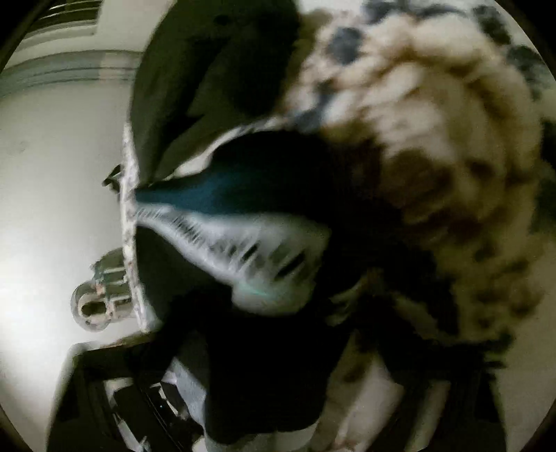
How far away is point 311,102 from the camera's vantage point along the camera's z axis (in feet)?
0.324

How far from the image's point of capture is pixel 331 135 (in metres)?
0.095

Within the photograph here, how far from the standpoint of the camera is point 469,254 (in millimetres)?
60

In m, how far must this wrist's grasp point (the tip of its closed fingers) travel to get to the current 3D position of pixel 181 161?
0.166

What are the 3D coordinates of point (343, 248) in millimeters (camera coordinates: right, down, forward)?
(24, 6, 90)

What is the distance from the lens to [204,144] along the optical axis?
162 mm

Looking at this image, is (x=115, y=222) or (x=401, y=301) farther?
(x=115, y=222)

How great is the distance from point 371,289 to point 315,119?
0.086m

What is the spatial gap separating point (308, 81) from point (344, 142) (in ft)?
0.142

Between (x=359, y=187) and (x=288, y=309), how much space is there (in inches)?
2.30

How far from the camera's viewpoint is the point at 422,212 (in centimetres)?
7.3

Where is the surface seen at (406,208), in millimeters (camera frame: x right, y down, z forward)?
(47, -10, 77)

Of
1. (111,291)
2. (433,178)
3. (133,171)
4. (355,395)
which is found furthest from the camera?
(111,291)

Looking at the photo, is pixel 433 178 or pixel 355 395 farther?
pixel 355 395

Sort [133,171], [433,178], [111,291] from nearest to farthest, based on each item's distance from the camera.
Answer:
[433,178] → [133,171] → [111,291]

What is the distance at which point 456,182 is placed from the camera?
0.061 m

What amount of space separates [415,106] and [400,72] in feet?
0.059

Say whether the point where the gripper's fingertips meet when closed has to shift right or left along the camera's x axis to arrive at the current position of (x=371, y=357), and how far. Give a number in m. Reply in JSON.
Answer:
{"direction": "right", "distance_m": 0.042}

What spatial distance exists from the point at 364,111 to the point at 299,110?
39mm

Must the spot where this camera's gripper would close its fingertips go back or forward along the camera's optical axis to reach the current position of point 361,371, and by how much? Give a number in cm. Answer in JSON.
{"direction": "back", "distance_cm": 3.2}

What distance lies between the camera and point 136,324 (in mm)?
1603

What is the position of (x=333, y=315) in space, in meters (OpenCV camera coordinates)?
(0.021, 0.035, 0.092)

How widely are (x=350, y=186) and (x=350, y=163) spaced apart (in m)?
0.010

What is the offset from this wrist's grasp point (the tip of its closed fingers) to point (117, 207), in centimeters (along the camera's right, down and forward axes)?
(-141.2, -26.4, 133.0)

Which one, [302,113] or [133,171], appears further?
[133,171]

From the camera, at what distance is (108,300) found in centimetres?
118.5

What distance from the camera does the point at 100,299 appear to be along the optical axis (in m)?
1.152
